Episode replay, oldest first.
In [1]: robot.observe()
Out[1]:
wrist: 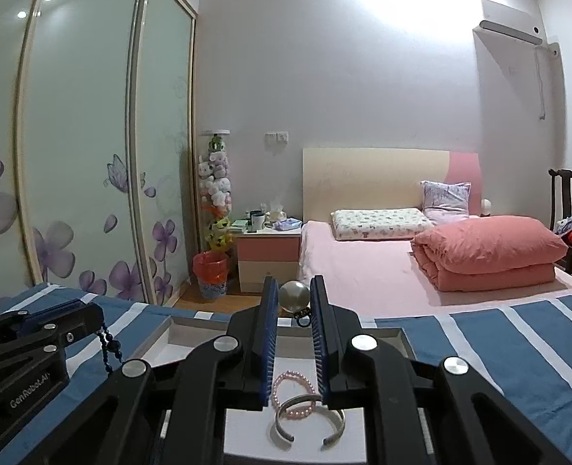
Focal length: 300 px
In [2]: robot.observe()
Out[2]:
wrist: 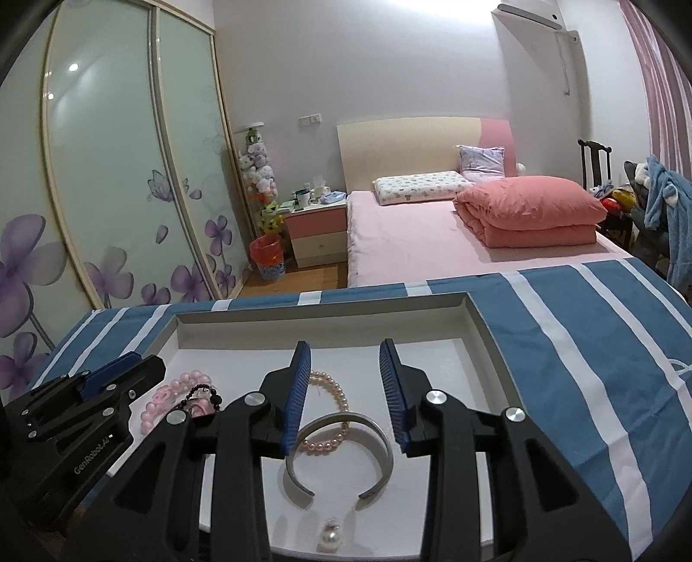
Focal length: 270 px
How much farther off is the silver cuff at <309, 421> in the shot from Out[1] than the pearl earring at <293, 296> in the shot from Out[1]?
Approximately 0.14 meters.

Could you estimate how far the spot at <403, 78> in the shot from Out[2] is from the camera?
Approximately 1.61 meters.

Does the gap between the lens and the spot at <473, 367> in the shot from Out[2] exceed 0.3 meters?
No.

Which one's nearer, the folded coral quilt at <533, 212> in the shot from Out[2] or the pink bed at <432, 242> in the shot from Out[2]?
The folded coral quilt.

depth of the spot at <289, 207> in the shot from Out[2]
Approximately 1.87 meters.

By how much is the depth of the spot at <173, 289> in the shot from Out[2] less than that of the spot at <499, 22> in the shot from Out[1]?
0.44 meters.

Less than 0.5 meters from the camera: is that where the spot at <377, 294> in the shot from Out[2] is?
Yes.

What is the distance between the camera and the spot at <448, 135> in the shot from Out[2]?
Approximately 1.76 meters.

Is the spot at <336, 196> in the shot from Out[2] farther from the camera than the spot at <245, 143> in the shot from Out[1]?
No.

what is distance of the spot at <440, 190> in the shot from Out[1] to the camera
Approximately 2.03 meters.

